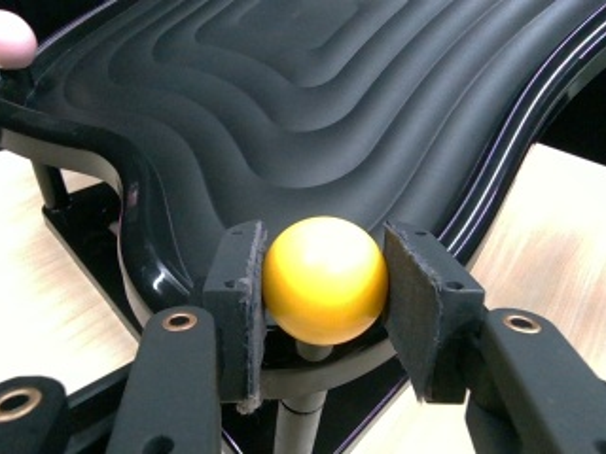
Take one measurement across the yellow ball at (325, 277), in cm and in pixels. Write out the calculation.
Real size ≈ 3.0 cm
Edge pixels: (325, 216), (325, 345)
Size in pixels = 345 - 216 = 129 px
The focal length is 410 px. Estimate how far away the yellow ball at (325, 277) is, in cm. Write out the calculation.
Distance from the camera = focal length × real size / size in pixels = 410 × 3.0 / 129 = 9.5 cm
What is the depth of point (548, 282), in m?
0.297
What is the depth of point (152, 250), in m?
0.131
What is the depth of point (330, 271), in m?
0.088
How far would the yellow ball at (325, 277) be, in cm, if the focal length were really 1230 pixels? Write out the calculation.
Distance from the camera = focal length × real size / size in pixels = 1230 × 3.0 / 129 = 28.6 cm
